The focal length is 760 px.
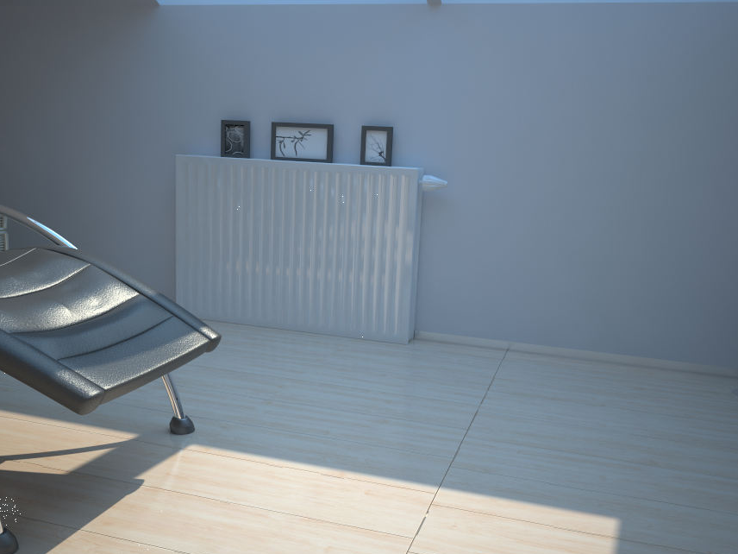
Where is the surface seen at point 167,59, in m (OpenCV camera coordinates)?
(-0.98, -1.06, 3.76)

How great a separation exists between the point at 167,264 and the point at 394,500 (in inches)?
92.7

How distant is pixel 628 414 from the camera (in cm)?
270

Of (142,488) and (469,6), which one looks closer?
(142,488)

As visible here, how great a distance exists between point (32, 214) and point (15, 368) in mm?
2787

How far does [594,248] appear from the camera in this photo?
10.9 feet

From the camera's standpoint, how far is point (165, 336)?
2035mm

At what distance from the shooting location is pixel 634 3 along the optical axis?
3.13 metres

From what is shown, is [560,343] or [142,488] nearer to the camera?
[142,488]

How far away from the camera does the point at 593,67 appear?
320 cm

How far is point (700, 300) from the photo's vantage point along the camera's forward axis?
10.6 feet

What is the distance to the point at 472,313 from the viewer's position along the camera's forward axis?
3.51 meters

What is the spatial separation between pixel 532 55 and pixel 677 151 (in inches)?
28.4

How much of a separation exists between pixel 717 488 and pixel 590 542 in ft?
1.84

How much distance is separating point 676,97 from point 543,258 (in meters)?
0.84

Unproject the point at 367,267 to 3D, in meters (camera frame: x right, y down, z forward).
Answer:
(-0.01, -0.04, 3.50)

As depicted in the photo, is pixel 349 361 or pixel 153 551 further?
pixel 349 361

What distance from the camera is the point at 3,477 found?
6.49 ft

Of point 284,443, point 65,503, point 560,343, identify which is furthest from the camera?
point 560,343

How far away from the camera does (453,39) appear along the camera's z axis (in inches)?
132

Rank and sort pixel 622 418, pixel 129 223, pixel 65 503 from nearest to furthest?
pixel 65 503
pixel 622 418
pixel 129 223

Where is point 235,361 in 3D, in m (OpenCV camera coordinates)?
(-0.54, 0.34, 3.11)

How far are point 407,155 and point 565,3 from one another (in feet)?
2.98
